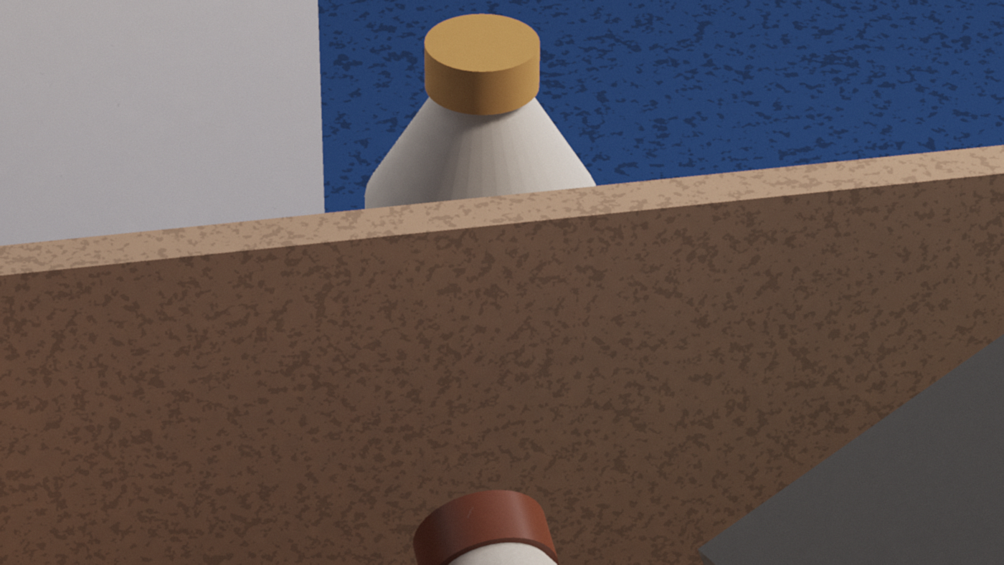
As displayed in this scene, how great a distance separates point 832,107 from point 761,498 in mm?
1792

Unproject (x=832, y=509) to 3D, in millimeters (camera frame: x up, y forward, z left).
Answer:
(-46, 594, -67)

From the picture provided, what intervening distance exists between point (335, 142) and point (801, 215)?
69.93 inches

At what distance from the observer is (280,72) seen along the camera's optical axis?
1057 millimetres

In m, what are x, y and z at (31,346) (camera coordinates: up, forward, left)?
(-0.014, 0.661, 0.106)

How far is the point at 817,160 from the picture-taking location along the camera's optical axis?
7.956 feet

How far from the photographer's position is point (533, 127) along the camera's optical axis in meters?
0.769

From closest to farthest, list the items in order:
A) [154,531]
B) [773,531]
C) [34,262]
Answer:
[773,531] → [34,262] → [154,531]

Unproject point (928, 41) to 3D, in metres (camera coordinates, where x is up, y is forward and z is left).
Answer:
(0.213, 2.590, -0.376)

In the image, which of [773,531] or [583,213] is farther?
[583,213]

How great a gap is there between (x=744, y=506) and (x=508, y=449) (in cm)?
6.6

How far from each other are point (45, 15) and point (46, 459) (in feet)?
1.042

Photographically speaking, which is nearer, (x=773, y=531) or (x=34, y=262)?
(x=773, y=531)

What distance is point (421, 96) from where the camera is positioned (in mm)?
2505

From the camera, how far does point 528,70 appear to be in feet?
2.489

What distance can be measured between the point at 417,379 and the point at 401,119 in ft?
5.890

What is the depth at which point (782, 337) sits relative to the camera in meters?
0.701

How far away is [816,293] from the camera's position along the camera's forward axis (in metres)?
0.696

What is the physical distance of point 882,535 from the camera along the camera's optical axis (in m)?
0.584

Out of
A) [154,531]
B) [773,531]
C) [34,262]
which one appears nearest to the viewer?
[773,531]

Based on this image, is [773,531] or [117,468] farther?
[117,468]

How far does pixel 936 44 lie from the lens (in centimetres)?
258.6

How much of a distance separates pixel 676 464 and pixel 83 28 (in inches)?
13.60
